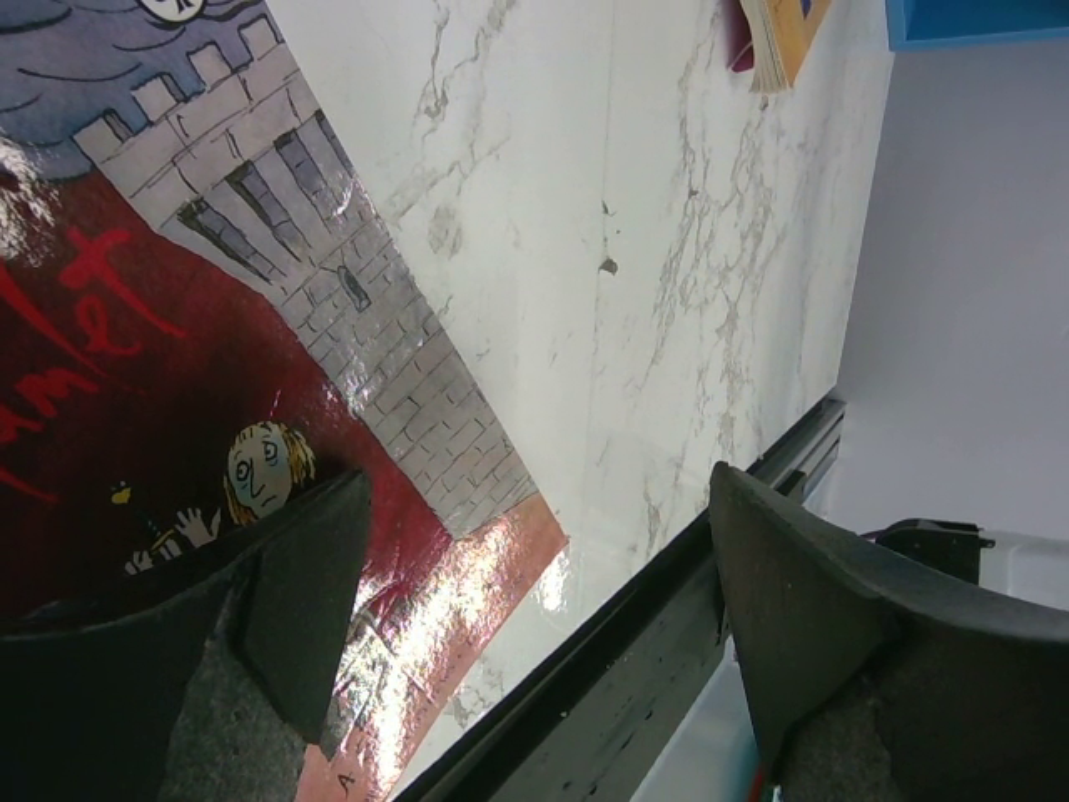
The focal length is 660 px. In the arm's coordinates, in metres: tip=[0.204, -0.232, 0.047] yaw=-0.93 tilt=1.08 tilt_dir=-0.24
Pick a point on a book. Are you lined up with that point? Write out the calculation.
Book: pixel (774, 50)
Where the gripper would land if it went straight down: (432, 457)
Offset right in the picture ≈ 0.189 m
Offset up in the picture ≈ 0.125 m
Picture right, in the arm's axes = (cos(yaw), sin(yaw)) = (cos(-0.93), sin(-0.93)) = (0.598, -0.802)
Picture up, in the arm's axes = (-sin(yaw), cos(yaw)) = (0.802, 0.598)
Move = offset right · picture right + offset up · picture up = 0.189 · (0.598, -0.802) + 0.125 · (0.802, 0.598) = (0.213, -0.077) m
Goal = tip + move = (0.204, -0.232) + (0.213, -0.077) = (0.417, -0.309) m
Distance to move = √(0.213² + (-0.077)²) = 0.226 m
Lined up (within 0.02 m)? 0.226 ≥ 0.02, so no
